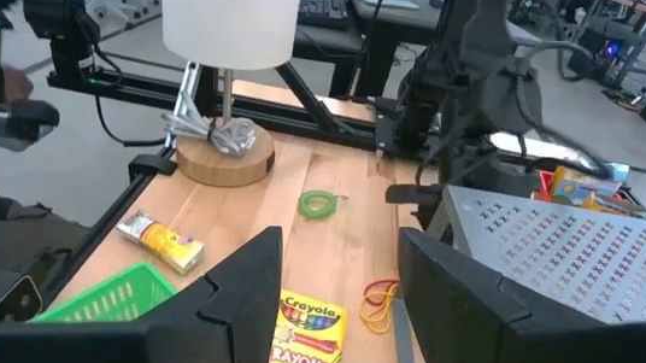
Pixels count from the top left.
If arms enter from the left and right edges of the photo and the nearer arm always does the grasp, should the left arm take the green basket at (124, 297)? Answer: yes
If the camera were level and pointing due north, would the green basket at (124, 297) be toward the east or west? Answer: west
